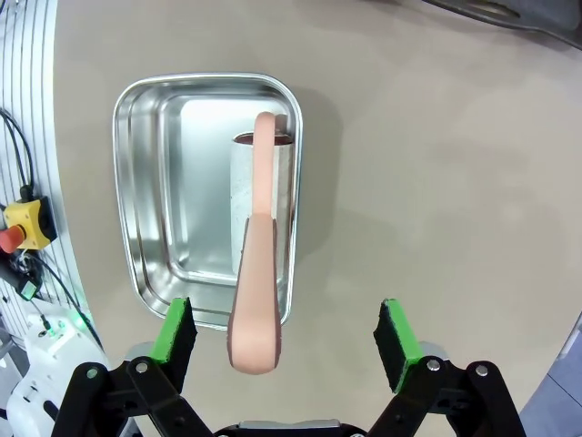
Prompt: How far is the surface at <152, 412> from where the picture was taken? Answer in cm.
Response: 7.3

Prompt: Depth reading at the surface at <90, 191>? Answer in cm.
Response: 27.8

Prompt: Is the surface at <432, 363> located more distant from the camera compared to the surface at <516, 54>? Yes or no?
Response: No

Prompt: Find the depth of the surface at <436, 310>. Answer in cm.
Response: 28.9

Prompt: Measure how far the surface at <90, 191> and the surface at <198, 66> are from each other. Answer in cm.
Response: 16.0

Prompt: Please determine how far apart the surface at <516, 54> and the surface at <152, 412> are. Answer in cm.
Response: 31.2

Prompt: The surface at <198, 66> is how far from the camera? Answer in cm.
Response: 22.8

